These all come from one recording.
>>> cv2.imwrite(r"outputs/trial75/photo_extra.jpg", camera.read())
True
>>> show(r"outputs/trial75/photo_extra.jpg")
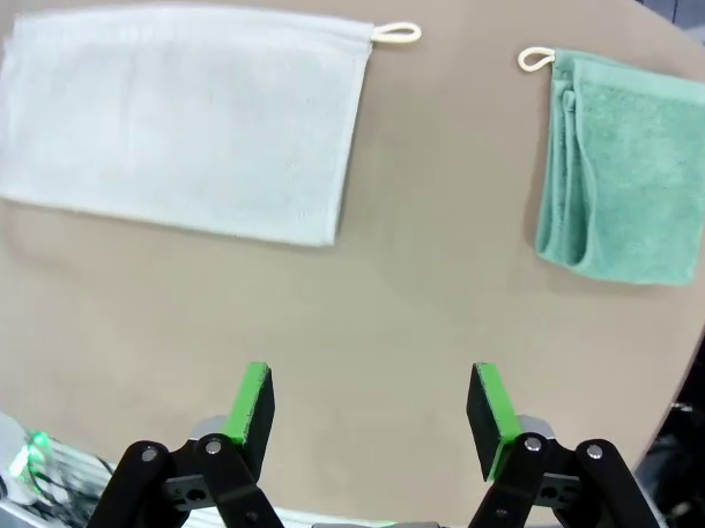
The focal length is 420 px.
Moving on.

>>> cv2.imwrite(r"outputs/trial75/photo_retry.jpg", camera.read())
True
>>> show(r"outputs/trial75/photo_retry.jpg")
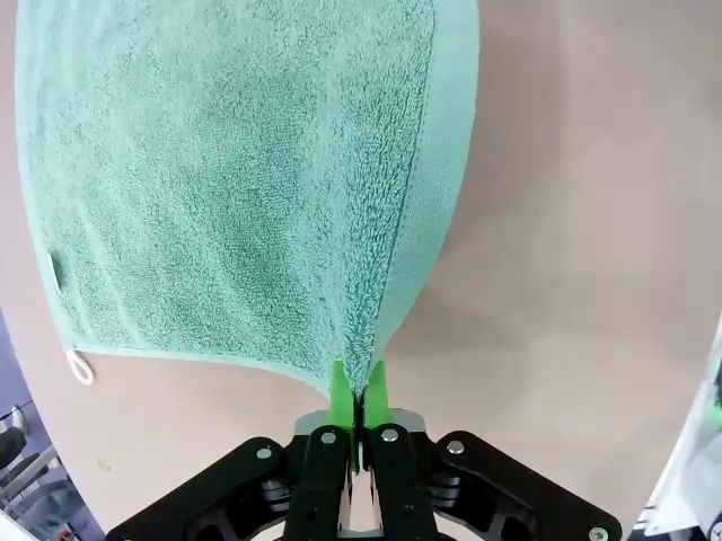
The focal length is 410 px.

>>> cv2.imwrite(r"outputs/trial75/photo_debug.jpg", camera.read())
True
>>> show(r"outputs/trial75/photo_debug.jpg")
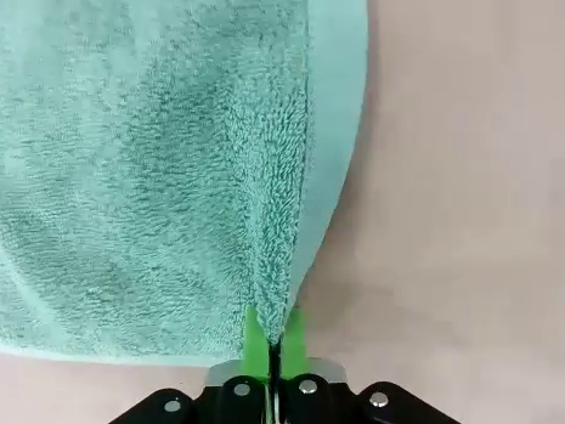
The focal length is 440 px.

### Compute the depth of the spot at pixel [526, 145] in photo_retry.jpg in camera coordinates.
Depth: 17.1cm.

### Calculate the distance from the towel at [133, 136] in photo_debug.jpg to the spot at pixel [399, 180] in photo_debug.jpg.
Straight line: 9.1cm.

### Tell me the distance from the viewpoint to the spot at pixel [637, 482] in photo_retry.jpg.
Roughly 21.4cm.

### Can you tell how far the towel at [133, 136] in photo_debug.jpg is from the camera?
Around 14.5cm.

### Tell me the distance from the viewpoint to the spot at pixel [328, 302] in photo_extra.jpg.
The spot at pixel [328, 302] in photo_extra.jpg sits about 34.3cm away.

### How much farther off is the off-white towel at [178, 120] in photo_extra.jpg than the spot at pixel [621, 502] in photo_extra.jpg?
Roughly 23.4cm farther from the camera.

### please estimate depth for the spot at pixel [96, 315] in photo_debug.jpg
It's about 17.3cm away.

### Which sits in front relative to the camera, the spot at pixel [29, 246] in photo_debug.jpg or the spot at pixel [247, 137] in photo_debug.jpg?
The spot at pixel [247, 137] in photo_debug.jpg is in front.

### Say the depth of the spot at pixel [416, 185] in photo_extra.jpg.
Roughly 31.7cm.

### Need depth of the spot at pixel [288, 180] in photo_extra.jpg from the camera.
Around 31.5cm.

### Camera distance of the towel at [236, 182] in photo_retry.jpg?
Its depth is about 20.5cm.

